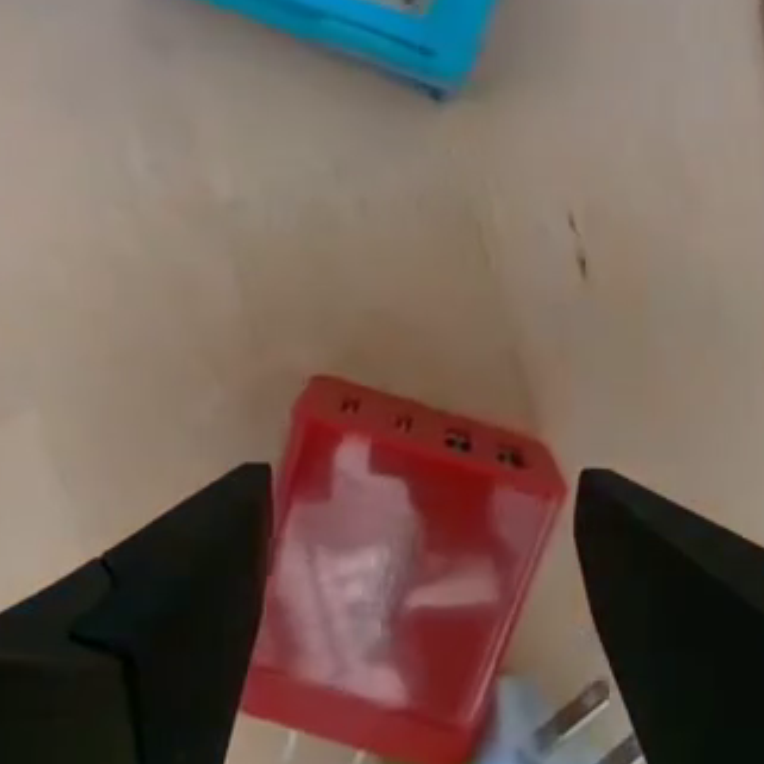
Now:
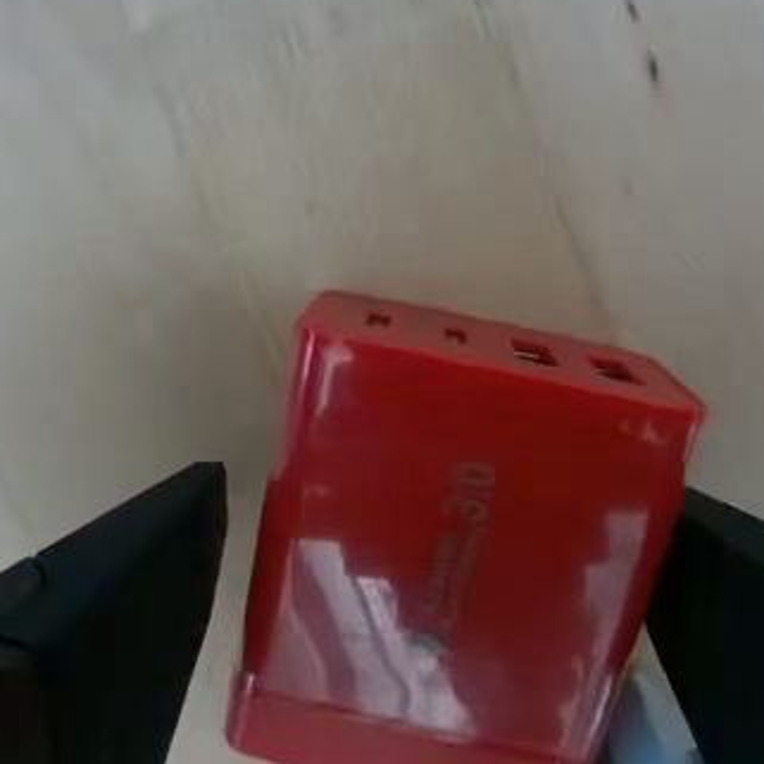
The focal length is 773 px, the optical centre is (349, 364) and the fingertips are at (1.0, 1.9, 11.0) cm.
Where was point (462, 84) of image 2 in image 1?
[449, 260]
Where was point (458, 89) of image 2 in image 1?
[446, 263]
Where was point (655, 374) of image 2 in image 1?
[542, 461]
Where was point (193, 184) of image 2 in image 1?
[249, 312]
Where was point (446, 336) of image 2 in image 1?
[397, 422]
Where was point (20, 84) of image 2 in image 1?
[128, 230]
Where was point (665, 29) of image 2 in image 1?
[594, 239]
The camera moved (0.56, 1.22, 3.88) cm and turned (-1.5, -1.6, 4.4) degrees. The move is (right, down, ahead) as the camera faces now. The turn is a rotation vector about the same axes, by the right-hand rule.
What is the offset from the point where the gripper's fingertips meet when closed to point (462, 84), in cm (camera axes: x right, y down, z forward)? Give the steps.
Same point in image 1: (449, 260)
Lens distortion: small
Corrected for the turn = (449, 260) rotated by (1.5, 1.6, -4.4) degrees = (462, 231)
Disparity in y = 231 - 84 = 147 px
Pixels from centre = 231 - 364 = -133 px
Depth = (focal length * move down - pixels from centre * move ahead) / disparity = (773 * 1.22 - (-133) * 3.88) / 147 = (943.06 - (-516.04)) / 147 = 1459.1 / 147 = 9.9 cm
Right of the camera = (x - centre x) * depth / focal length = (462 - 349) * 9.9 / 773 = 1.4 cm
Down from the camera = (y - centre y) * depth / focal length = (84 - 364) * 9.9 / 773 = -3.6 cm
From the fingertips = (right, down, depth) - fingertips = (1.4, -3.6, 9.9) - (1.0, 1.9, 11.0) = (0.4, -5.5, -1.1) cm
Between the fingers? no
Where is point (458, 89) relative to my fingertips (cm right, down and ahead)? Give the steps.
Same point in image 1: (446, 263)
Lens distortion: small
Corrected for the turn = (446, 263) rotated by (1.5, 1.6, -4.4) degrees = (460, 234)
Disparity in y = 234 - 89 = 145 px
Pixels from centre = 234 - 364 = -130 px
Depth = (focal length * move down - pixels from centre * move ahead) / disparity = (773 * 1.22 - (-130) * 3.88) / 145 = (943.06 - (-504.4)) / 145 = 1447.46 / 145 = 10.0 cm
Right of the camera = (x - centre x) * depth / focal length = (458 - 349) * 10.0 / 773 = 1.4 cm
Down from the camera = (y - centre y) * depth / focal length = (89 - 364) * 10.0 / 773 = -3.6 cm
From the fingertips = (right, down, depth) - fingertips = (1.4, -3.6, 10.0) - (1.0, 1.9, 11.0) = (0.4, -5.5, -1.0) cm
Between the fingers? no
